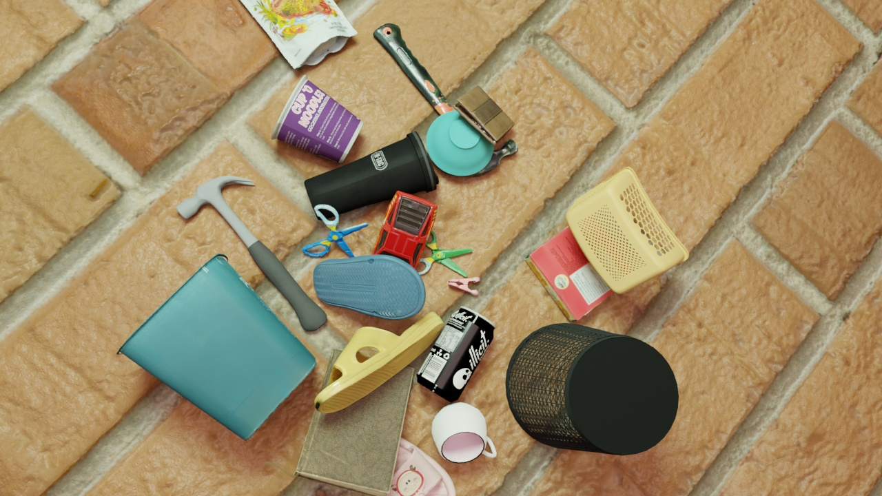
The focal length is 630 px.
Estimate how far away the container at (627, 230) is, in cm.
107.1
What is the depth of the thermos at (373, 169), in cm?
107.5
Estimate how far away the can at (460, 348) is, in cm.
105.6
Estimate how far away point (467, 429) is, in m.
1.00
